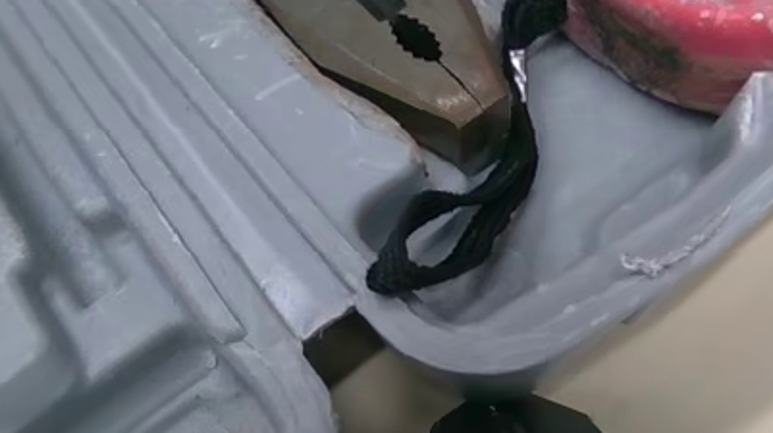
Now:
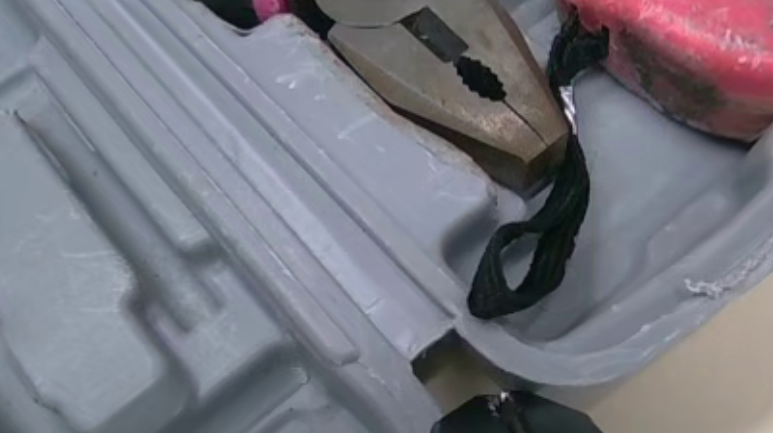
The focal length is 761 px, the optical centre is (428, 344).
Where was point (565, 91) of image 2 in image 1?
[516, 56]
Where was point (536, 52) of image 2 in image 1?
[487, 14]
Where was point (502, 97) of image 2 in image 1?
[437, 57]
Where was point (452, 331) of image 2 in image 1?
[353, 310]
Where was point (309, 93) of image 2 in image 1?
[230, 52]
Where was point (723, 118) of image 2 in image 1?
[689, 85]
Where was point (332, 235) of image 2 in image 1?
[237, 204]
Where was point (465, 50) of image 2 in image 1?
[402, 8]
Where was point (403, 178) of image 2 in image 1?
[322, 143]
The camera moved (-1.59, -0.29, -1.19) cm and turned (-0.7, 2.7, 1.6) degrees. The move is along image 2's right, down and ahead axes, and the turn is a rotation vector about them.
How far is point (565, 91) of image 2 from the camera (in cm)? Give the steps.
Same point in image 1: (516, 56)
Lens distortion: small
With the camera's turn undone = (516, 56) rotated by (0.7, -2.7, -1.6) degrees = (472, 45)
Shift in x = 472 - 565 = -93 px
Pixels from centre = 472 - 428 = 44 px
Depth = (focal length · move right - pixels from centre · move ahead) / shift = (761 · (-1.59) - 44 · (-1.19)) / (-93) = (-1209.99 - (-52.36)) / (-93) = -1157.63 / (-93) = 12.4 cm
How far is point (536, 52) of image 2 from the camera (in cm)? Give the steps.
Same point in image 1: (487, 14)
Lens distortion: small
With the camera's turn undone = (487, 14) rotated by (0.7, -2.7, -1.6) degrees = (442, 3)
Shift in x = 442 - 536 = -94 px
Pixels from centre = 442 - 428 = 14 px
Depth = (focal length · move right - pixels from centre · move ahead) / shift = (761 · (-1.59) - 14 · (-1.19)) / (-94) = (-1209.99 - (-16.66)) / (-94) = -1193.33 / (-94) = 12.7 cm
